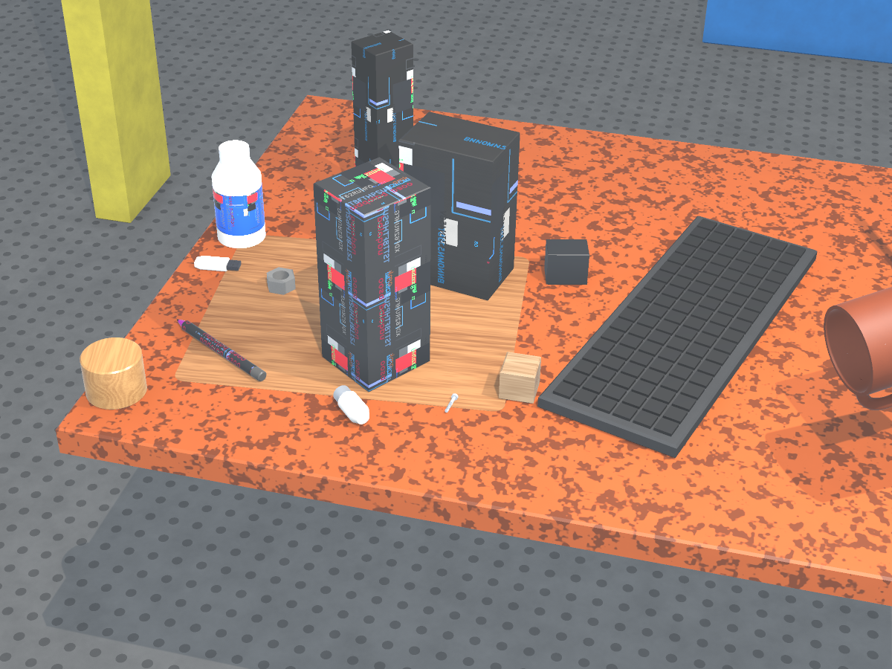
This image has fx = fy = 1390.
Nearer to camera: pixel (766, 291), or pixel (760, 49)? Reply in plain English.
Should be pixel (766, 291).
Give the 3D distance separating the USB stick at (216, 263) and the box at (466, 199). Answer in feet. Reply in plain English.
About 0.9 ft.
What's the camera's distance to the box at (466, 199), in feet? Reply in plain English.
Roughly 4.2 ft from the viewpoint.
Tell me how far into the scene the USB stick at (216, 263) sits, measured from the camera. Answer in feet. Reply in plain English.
4.5 ft, roughly.
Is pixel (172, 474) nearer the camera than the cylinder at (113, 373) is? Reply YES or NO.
NO.
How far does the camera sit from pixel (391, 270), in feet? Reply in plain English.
Approximately 3.8 ft.
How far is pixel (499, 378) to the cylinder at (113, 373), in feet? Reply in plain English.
Just about 1.1 ft.
